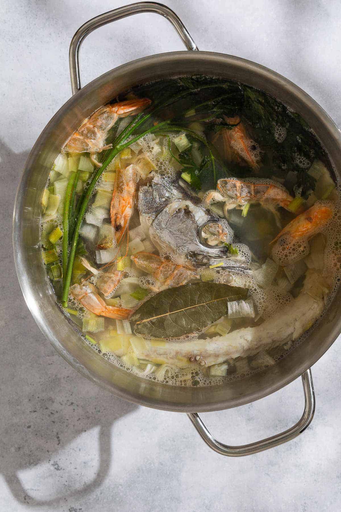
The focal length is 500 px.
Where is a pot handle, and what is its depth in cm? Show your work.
Position in the image: (269, 440)
Edge pixels: (209, 447), (314, 409)
Size in pixels = sqrt((314 - 209)^2 + (447 - 409)^2) = 112 px
True size: about 7.7 cm
Depth = focal length * true size / size in pixels = 500 * 7.7 / 112 = 34.4 cm
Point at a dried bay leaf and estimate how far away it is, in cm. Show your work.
Position in the image: (184, 309)
Edge pixels: (135, 325), (246, 289)
Size in pixels = sqrt((246 - 135)^2 + (325 - 289)^2) = 117 px
True size: about 8.5 cm
Depth = focal length * true size / size in pixels = 500 * 8.5 / 117 = 36.3 cm
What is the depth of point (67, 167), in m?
0.36
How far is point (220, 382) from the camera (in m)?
0.36
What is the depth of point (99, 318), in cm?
36.8
